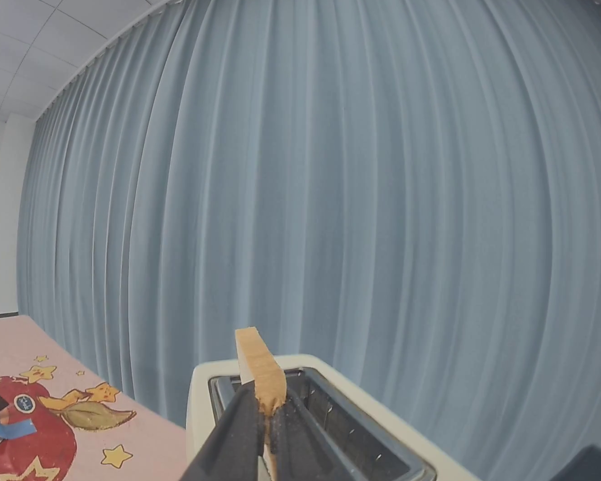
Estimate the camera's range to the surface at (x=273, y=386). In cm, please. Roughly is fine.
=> 8 cm
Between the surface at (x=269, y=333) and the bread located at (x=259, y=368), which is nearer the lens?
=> the bread located at (x=259, y=368)
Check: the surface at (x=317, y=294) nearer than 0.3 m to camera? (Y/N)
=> N
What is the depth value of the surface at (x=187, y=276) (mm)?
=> 892 mm
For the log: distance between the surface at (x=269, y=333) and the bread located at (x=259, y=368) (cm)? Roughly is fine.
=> 70 cm
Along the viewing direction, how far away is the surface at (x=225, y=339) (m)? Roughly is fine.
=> 0.79 m
